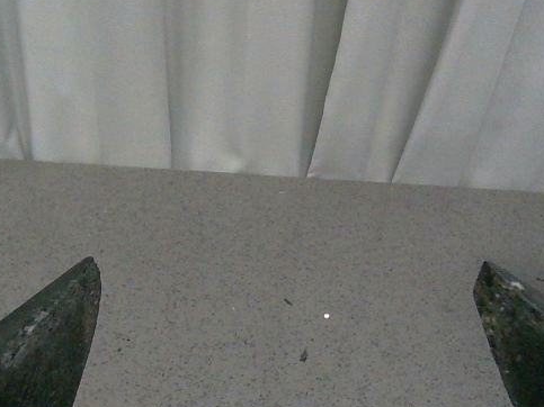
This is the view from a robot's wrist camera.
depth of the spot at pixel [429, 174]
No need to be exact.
~66 cm
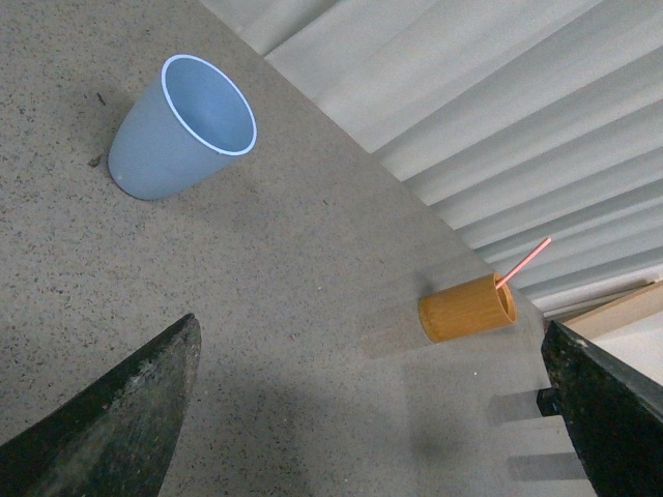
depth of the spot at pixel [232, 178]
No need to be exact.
~43 cm
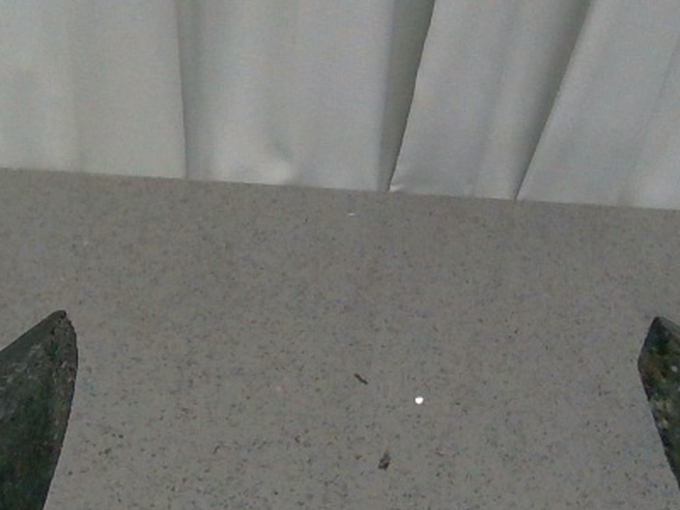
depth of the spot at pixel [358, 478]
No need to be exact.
~41 cm
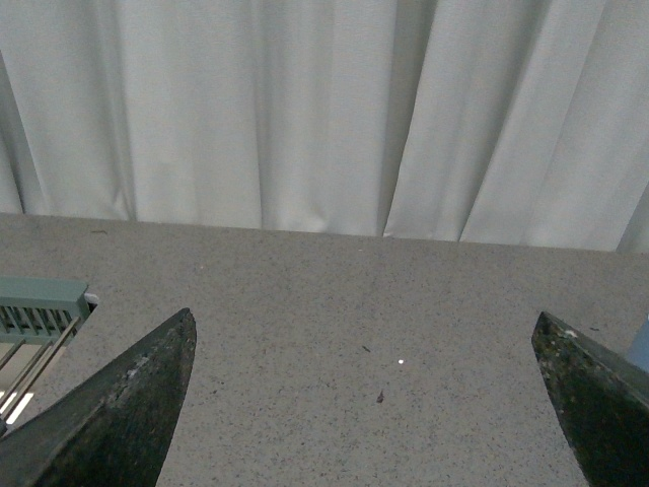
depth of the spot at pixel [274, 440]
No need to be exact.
~36 cm
